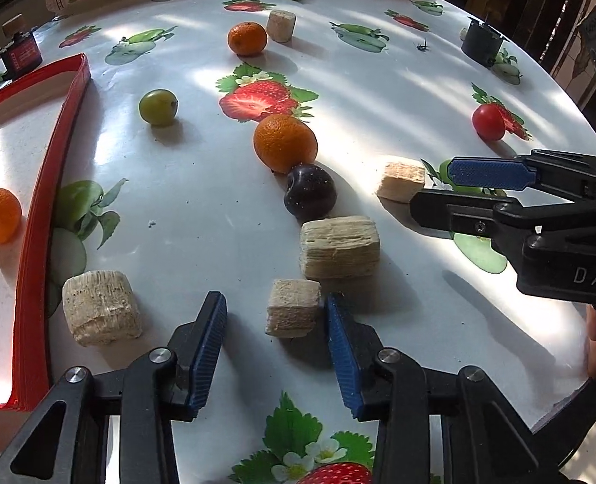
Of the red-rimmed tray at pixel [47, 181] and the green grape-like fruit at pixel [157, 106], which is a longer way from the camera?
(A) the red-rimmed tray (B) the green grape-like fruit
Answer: B
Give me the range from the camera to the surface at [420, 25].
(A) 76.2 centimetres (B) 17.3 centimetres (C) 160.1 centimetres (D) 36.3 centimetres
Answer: D
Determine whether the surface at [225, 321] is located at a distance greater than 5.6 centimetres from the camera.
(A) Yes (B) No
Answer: A
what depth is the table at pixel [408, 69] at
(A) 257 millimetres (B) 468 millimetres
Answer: A
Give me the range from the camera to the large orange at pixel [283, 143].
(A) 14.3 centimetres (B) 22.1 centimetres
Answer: A
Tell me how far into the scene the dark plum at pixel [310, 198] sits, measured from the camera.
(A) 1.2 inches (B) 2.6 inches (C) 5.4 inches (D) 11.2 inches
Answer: C
